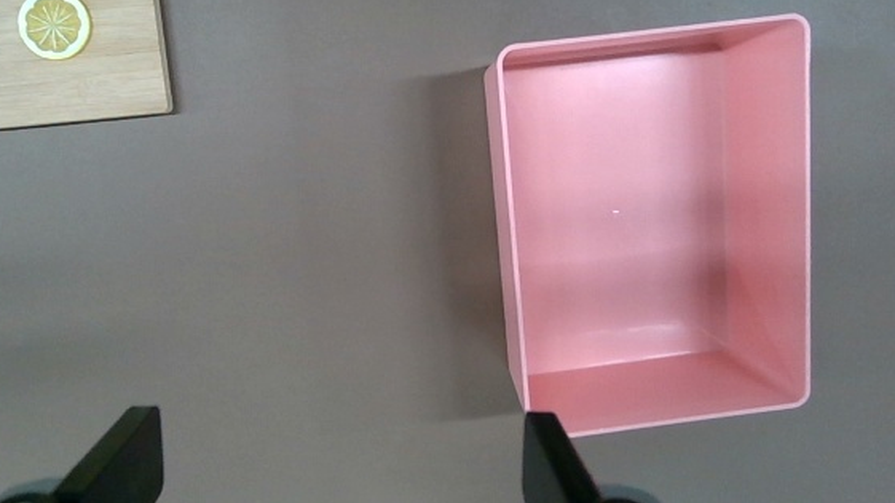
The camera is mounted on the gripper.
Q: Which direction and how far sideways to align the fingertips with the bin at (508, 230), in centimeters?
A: Probably 11.2 centimeters right.
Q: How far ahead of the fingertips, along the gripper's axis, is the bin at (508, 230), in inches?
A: I'd say 13.5 inches.
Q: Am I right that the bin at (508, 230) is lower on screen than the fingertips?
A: No.
